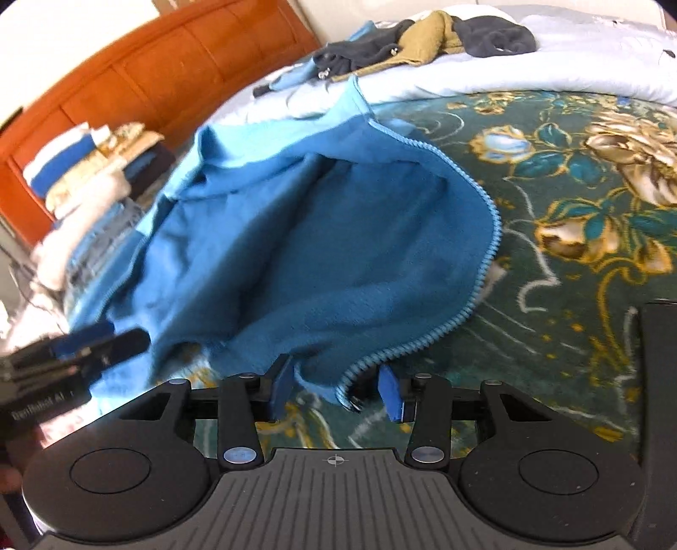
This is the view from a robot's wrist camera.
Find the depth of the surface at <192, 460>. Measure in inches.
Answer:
The camera is 2.0in from the surface at <192, 460>.
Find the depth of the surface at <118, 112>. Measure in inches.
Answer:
The camera is 33.7in from the surface at <118, 112>.
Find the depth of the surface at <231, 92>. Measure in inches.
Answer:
The camera is 46.2in from the surface at <231, 92>.
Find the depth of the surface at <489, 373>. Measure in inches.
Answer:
The camera is 5.4in from the surface at <489, 373>.
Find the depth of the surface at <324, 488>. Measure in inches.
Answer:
The camera is 1.9in from the surface at <324, 488>.
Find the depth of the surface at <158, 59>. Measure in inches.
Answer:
The camera is 35.3in from the surface at <158, 59>.
